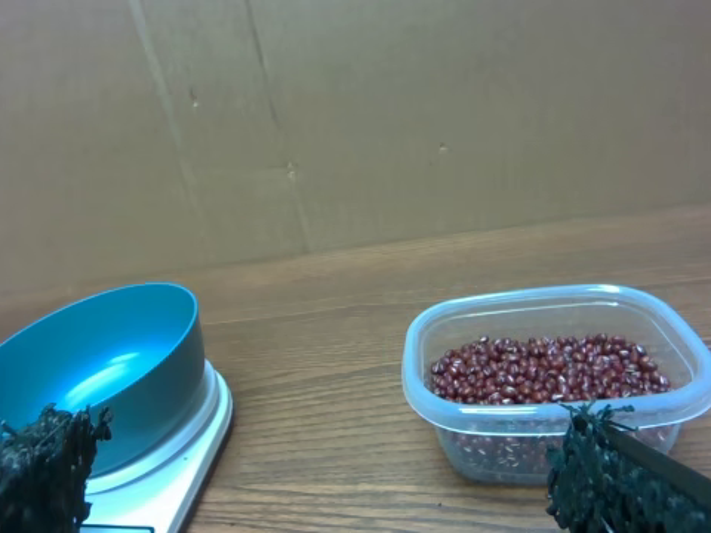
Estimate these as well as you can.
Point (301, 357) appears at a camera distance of 441 millimetres.
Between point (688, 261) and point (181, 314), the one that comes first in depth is point (181, 314).
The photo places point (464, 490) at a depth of 289 millimetres.
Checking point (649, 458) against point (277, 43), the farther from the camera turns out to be point (277, 43).
